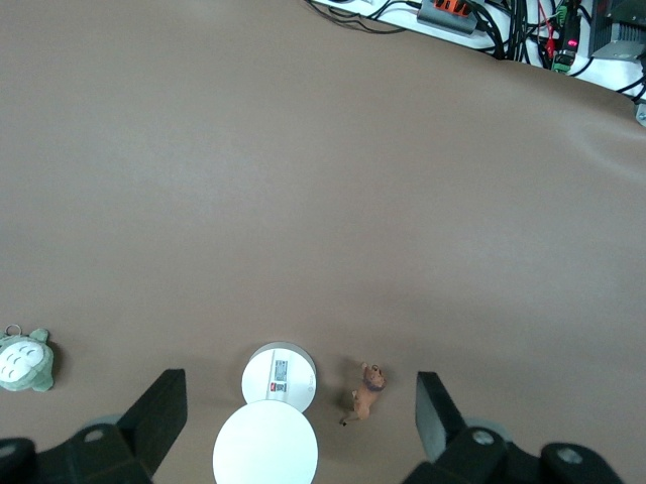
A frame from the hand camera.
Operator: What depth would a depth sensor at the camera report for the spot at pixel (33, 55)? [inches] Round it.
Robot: Approximately 24 inches.
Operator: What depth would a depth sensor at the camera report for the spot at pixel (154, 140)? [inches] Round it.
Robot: Approximately 25 inches.
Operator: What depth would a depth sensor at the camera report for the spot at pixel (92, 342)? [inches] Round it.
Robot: Approximately 25 inches.
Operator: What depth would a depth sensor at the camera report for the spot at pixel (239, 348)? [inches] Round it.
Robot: Approximately 25 inches.
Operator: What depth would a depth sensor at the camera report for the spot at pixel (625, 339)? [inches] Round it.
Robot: Approximately 26 inches.
